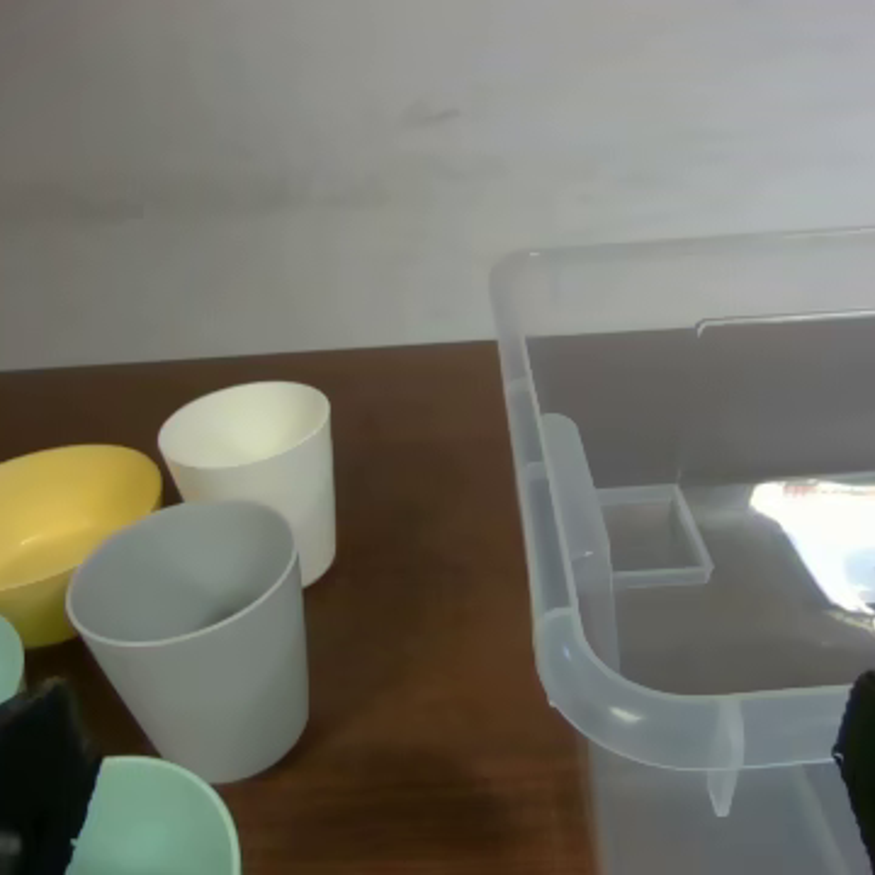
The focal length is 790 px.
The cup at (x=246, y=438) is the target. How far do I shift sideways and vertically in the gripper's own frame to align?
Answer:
10.9 cm to the left / 9.4 cm down
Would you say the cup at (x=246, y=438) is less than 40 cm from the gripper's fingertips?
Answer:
yep
